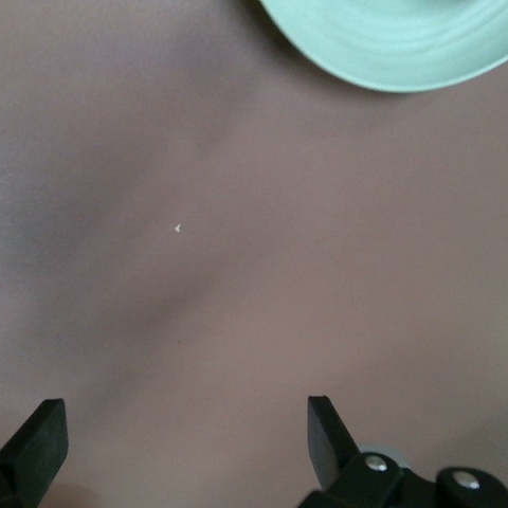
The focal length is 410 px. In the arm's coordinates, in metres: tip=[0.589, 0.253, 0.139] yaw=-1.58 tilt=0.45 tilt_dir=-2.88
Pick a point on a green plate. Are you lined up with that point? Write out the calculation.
Green plate: pixel (382, 44)
Spot straight below the gripper: (170, 238)
Gap right in the image: about 0.124 m
Gap up in the image: about 0.119 m
Image right, in the arm's axes = (cos(yaw), sin(yaw)) = (cos(-1.58), sin(-1.58)) = (-0.009, -1.000)
Image up, in the arm's axes = (-sin(yaw), cos(yaw)) = (1.000, -0.009)
Move = gap right * image right + gap up * image up = 0.124 * (-0.009, -1.000) + 0.119 * (1.000, -0.009) = (0.118, -0.125) m
New position = tip + move = (0.589, 0.253) + (0.118, -0.125) = (0.707, 0.128) m
Distance to move = sqrt(0.118^2 + (-0.125)^2) = 0.172 m
Lined up (within 0.02 m)? 0.172 >= 0.02, so no
